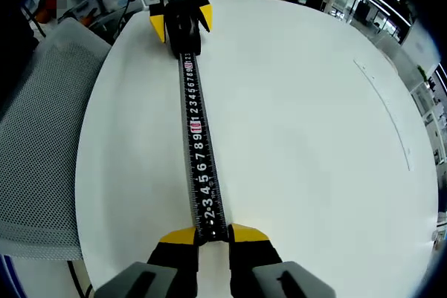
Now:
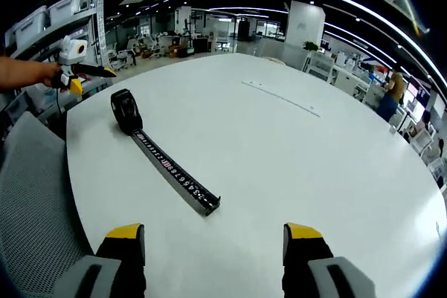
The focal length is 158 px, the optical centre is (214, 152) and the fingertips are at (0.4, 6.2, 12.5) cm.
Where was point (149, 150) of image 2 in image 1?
[186, 90]
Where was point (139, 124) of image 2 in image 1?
[195, 48]
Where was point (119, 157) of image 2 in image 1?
[154, 84]
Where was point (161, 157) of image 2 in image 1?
[196, 111]
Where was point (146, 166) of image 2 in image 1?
[174, 108]
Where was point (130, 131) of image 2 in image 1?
[178, 54]
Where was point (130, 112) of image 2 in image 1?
[182, 28]
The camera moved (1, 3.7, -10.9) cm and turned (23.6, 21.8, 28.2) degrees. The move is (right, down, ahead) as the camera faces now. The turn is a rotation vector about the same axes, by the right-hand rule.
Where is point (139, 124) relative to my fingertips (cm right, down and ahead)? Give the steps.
Match in image 1: (195, 48)
Lens distortion: large, but it has little effect on this depth
Without the rotation = (195, 48) rotated by (-23.6, -21.8, -28.2) degrees = (103, 149)
Disparity in x = 103 - 139 = -36 px
Pixels from centre = 103 - 214 = -111 px
Depth = (focal length * move right - pixels from centre * move ahead) / disparity = (158 * 1 - (-111) * (-10.9)) / (-36) = (158 - 1209.9) / (-36) = -1051.9 / (-36) = 29.2 cm
Right of the camera ~ -15.4 cm
Down from the camera ~ -5.7 cm
Offset = (right, down, depth) - fingertips = (-15.4, -5.7, 29.2) - (0.4, 6.2, 12.5) = (-15.8, -11.9, 16.7) cm
Would the fingertips close on that exact spot? no
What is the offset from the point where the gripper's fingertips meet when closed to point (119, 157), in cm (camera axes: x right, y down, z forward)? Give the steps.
Match in image 1: (154, 84)
Lens distortion: large, but it has little effect on this depth
Without the rotation = (154, 84) rotated by (-23.6, -21.8, -28.2) degrees = (60, 203)
Disparity in x = 60 - 119 = -59 px
Pixels from centre = 60 - 214 = -154 px
Depth = (focal length * move right - pixels from centre * move ahead) / disparity = (158 * 1 - (-154) * (-10.9)) / (-59) = (158 - 1678.6) / (-59) = -1520.6 / (-59) = 25.8 cm
Right of the camera ~ -18.0 cm
Down from the camera ~ 0.9 cm
Offset = (right, down, depth) - fingertips = (-18.0, 0.9, 25.8) - (0.4, 6.2, 12.5) = (-18.4, -5.3, 13.3) cm
Would the fingertips close on that exact spot? no
